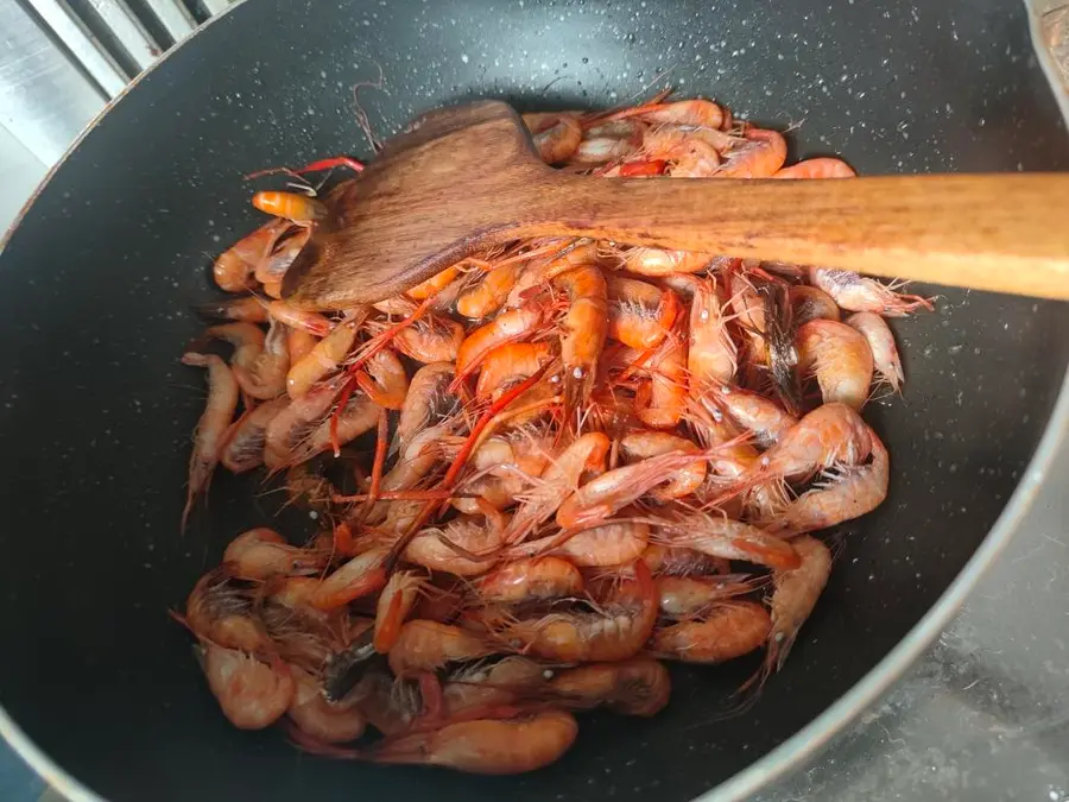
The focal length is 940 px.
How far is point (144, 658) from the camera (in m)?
0.228
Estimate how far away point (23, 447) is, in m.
0.239
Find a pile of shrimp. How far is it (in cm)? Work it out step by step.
Pixel: (531, 466)
Opposite edges: (198, 638), (899, 288)
Apparent span = sqrt((899 - 198)**2 + (638 - 288)**2) = 784 px
Physical span ~ 21.3 cm
Depth = focal length * physical span / apparent span = 940 * 21.3 / 784 = 25.5 cm
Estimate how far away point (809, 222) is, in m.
0.186
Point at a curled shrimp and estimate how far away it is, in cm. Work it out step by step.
Pixel: (486, 745)
Opposite edges: (372, 755), (576, 733)
Apparent span = sqrt((576 - 372)**2 + (755 - 733)**2) = 205 px
Physical span ~ 4.7 cm
Depth = focal length * physical span / apparent span = 940 * 4.7 / 205 = 21.6 cm
